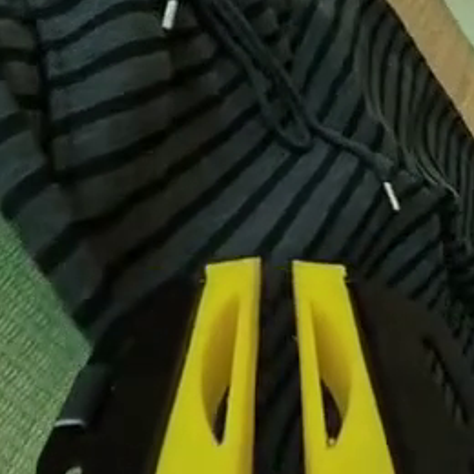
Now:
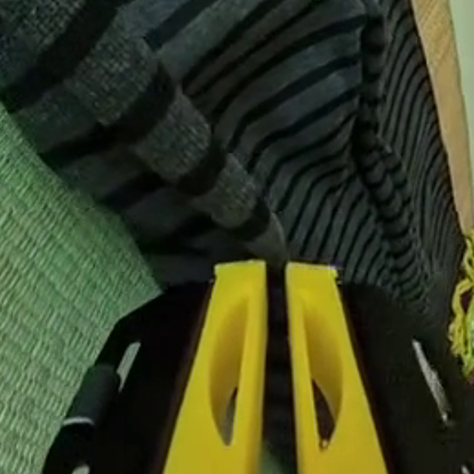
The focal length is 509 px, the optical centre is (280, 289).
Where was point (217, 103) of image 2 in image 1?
hidden
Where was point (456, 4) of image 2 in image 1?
out of view
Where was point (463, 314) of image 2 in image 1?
out of view
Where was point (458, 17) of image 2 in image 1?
out of view
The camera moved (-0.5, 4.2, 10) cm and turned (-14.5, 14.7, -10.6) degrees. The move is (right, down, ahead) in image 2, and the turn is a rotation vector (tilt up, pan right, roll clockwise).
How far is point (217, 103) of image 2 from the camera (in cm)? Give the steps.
In image 1: hidden, so can't triangulate
Depth by eye ~ 32.0 cm
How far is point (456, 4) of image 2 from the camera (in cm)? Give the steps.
In image 1: out of view, so can't triangulate
Depth by eye ~ 86.7 cm
